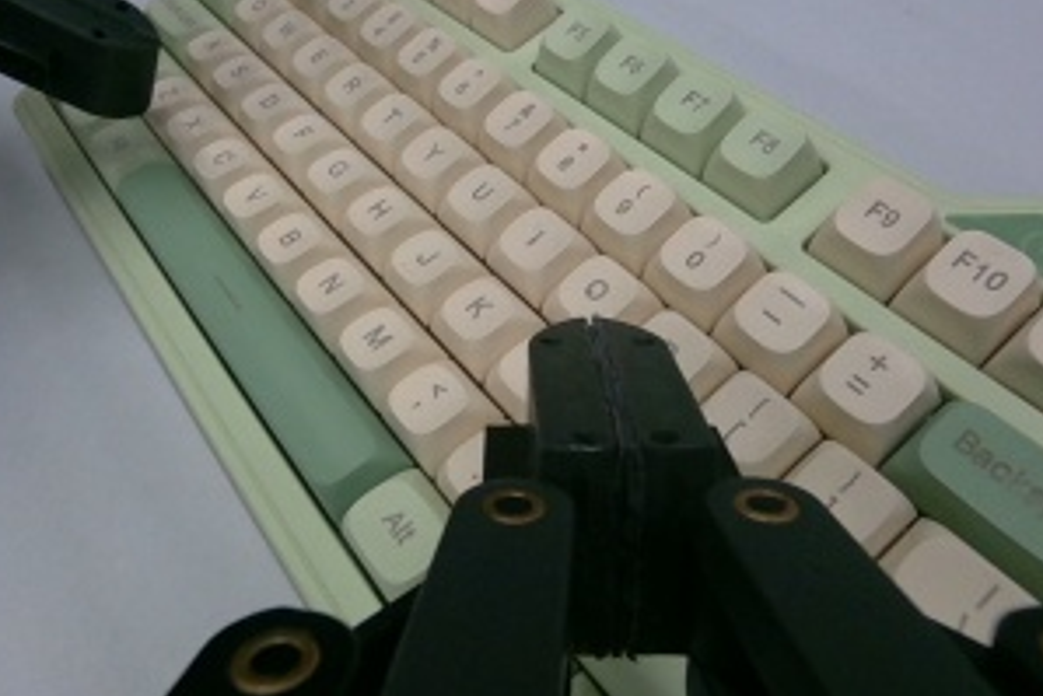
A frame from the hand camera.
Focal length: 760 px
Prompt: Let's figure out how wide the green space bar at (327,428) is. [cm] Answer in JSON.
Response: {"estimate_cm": 1.7}

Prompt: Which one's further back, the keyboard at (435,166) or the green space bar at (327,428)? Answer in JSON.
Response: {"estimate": "keyboard"}

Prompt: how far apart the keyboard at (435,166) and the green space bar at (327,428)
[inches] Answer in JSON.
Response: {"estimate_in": 2.6}

